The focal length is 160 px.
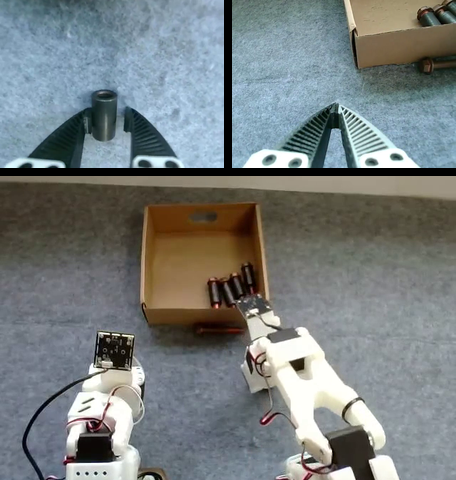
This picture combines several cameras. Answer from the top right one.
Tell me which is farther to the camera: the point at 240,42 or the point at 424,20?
the point at 240,42

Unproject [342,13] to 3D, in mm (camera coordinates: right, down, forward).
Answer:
(-2, -112, 251)

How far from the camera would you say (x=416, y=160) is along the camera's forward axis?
146 mm

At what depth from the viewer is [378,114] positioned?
0.169 metres

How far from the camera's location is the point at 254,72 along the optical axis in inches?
8.68

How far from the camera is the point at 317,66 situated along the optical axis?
0.209 metres

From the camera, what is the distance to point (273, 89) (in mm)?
202

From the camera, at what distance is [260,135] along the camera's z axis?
17.6 cm

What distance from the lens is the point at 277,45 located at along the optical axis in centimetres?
23.9

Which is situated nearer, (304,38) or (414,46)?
(414,46)

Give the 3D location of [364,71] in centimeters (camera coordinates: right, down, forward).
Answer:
(2.6, -1.6, 19.6)

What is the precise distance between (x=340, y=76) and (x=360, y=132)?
0.112m

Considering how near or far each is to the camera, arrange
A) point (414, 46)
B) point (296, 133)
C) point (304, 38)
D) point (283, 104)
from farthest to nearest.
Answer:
point (304, 38), point (283, 104), point (414, 46), point (296, 133)

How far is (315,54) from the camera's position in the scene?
21.9 cm

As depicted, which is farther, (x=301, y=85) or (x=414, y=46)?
(x=301, y=85)

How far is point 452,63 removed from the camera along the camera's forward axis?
0.175m

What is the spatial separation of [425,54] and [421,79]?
2.9 centimetres

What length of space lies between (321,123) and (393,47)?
0.353 feet

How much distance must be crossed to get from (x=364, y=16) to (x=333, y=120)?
0.590 feet

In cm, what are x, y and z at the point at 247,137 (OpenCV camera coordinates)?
(-10.8, 6.0, 17.7)

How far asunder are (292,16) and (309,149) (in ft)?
0.808

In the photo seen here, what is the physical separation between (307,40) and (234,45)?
0.402 feet

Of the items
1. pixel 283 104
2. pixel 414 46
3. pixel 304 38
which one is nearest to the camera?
pixel 414 46
